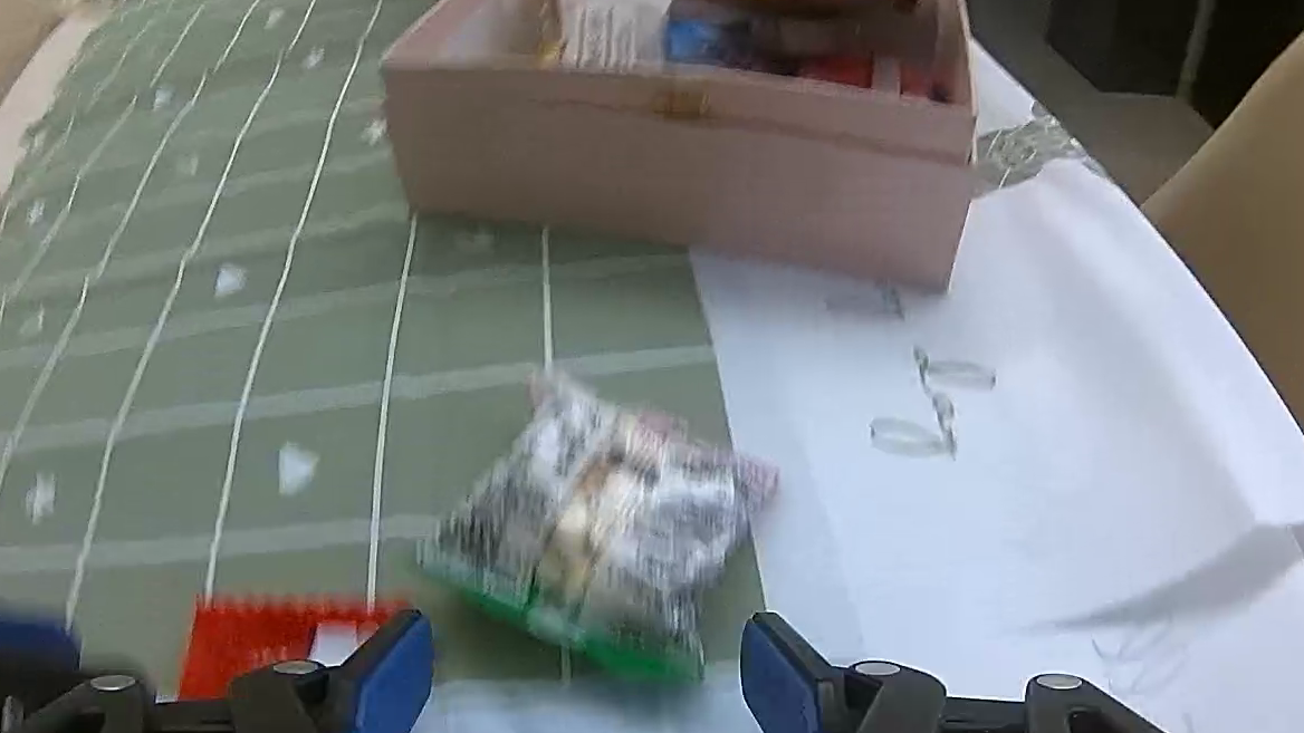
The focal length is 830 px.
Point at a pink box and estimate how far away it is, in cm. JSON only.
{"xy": [686, 170], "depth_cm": 26.1}
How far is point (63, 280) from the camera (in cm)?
32.2
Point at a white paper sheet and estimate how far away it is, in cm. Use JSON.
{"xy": [1020, 393], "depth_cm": 23.1}
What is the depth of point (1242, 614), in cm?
17.0
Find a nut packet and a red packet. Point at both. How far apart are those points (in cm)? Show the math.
Nut packet: pixel (607, 527), depth ≈ 19.3 cm
Red packet: pixel (284, 638), depth ≈ 20.0 cm
Gap across the image ≈ 8.8 cm
Depth gap = 20.0 - 19.3 = 0.7 cm
Distance = √(gap across the image² + depth gap²) = √(8.8² + 0.7²) = 8.8 cm
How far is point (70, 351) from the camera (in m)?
0.289
